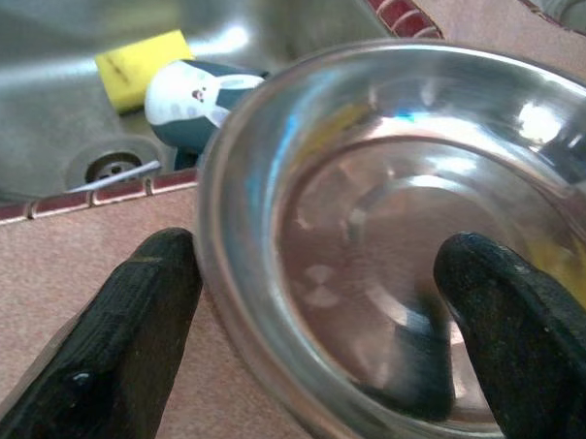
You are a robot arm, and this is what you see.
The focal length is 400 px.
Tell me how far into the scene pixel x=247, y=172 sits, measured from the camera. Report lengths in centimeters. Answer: Around 11.1cm
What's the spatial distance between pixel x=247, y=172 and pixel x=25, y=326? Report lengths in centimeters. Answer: Around 7.6cm
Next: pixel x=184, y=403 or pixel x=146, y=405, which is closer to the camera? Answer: Pixel x=146, y=405
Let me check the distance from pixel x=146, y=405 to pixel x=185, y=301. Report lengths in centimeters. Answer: Around 2.4cm
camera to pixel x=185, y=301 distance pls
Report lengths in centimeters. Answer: Around 8.8cm
